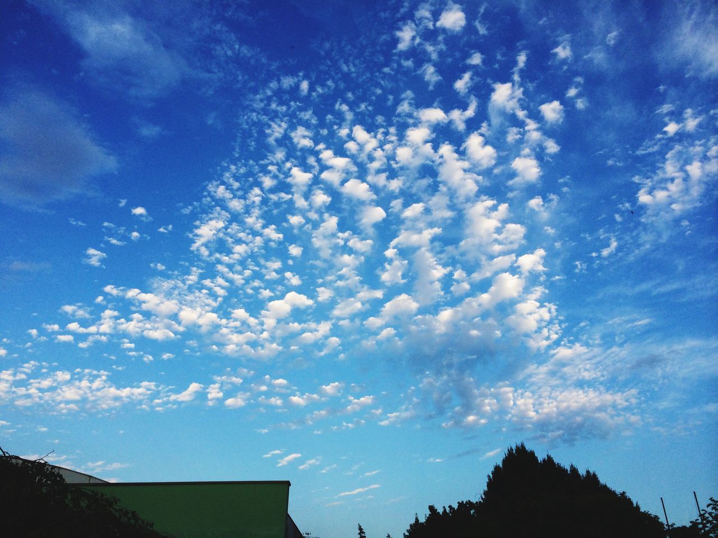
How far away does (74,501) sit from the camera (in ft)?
14.5

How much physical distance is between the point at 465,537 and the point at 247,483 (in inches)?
724

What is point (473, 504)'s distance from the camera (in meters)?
49.8

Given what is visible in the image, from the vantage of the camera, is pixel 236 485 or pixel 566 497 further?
pixel 566 497

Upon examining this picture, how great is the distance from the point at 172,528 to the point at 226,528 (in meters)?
2.31

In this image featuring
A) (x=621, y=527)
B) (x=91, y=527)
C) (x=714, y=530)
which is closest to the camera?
(x=91, y=527)

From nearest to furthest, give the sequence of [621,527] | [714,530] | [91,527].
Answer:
[91,527] < [714,530] < [621,527]

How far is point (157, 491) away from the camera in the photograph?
18688 mm

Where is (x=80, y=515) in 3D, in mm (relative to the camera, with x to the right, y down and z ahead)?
(-2649, 2350, 4336)

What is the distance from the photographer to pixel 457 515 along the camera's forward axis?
4984 centimetres

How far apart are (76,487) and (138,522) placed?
1094 millimetres

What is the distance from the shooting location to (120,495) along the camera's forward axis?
1872cm

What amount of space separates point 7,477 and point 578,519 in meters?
28.8

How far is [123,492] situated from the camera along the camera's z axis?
18.7 m

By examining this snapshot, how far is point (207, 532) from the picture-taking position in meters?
17.6

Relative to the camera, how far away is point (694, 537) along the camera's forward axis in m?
17.9

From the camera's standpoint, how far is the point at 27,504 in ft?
12.8

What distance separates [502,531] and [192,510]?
1841 centimetres

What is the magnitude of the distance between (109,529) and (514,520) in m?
27.8

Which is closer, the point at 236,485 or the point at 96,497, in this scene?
the point at 96,497

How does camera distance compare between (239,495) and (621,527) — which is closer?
(239,495)

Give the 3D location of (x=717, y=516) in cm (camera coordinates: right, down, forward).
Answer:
(1310, 906, 1667)

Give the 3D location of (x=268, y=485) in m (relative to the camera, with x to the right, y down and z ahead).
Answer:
(-3.61, 8.68, 18.30)
